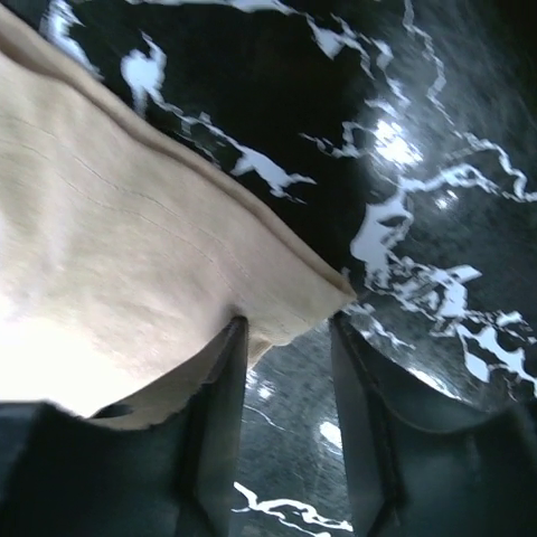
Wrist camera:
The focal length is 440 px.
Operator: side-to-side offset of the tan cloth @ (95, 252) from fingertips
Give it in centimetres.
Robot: 6.0 centimetres to the left or so.
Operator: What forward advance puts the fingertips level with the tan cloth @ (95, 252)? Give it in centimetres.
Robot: Approximately 1.2 centimetres.
